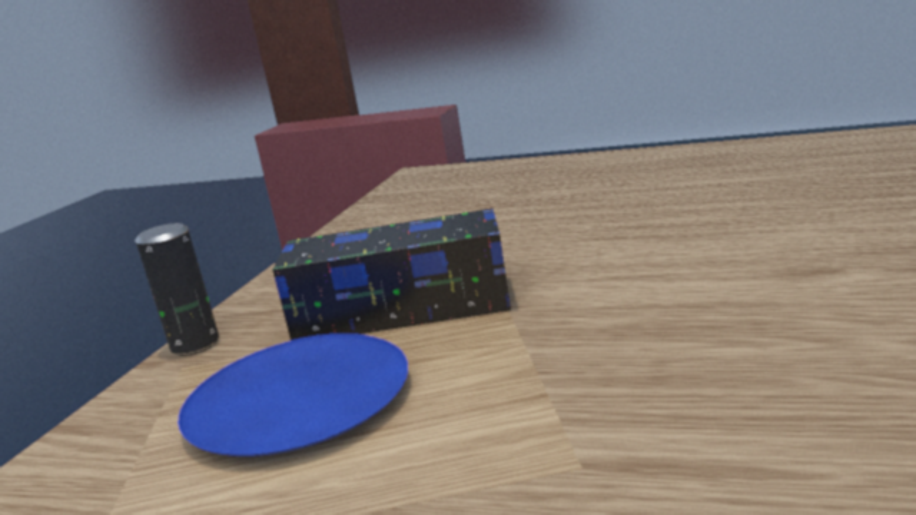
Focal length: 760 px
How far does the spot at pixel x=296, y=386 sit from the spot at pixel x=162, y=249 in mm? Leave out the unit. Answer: 207
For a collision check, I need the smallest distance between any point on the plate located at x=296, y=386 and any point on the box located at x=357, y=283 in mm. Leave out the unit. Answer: 19
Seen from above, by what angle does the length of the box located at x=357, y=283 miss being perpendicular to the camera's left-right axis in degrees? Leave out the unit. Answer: 89
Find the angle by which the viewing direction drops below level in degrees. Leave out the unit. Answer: 20
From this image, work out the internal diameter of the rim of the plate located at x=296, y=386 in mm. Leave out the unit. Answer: 200
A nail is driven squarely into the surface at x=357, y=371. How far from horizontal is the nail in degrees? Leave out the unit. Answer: 89
